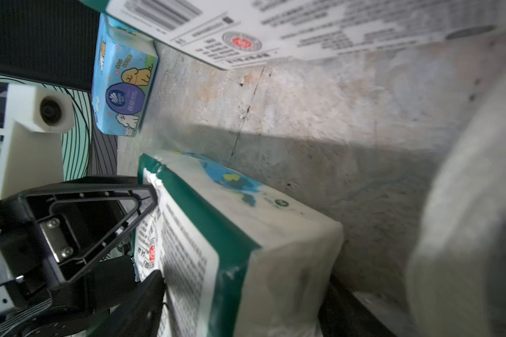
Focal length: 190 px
Query: Required end-effector translation to the pack @ x=222, y=224? Measure in mm.
Result: You'd move 5 millimetres to the left, 38 millimetres up and 6 millimetres back.
